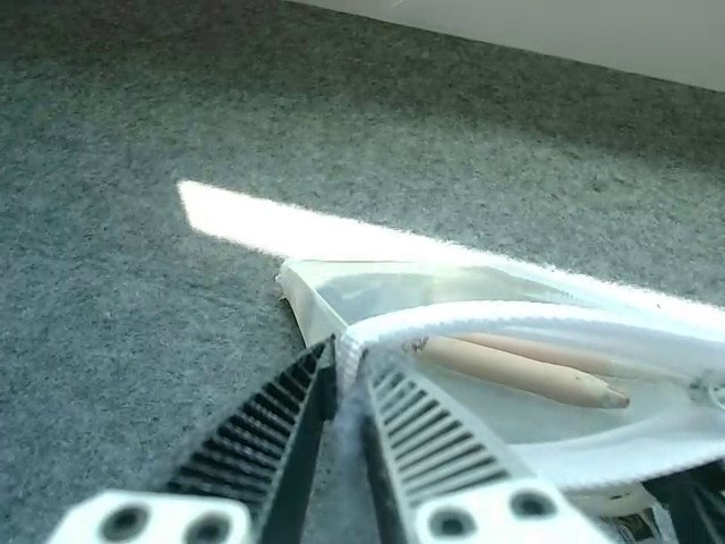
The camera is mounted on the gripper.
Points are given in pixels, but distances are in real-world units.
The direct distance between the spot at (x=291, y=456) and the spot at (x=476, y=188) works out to 30 centimetres.
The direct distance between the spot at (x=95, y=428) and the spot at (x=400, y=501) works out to 24 centimetres.
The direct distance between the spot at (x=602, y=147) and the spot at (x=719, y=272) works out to 12 centimetres.
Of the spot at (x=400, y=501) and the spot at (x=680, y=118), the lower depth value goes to the spot at (x=400, y=501).
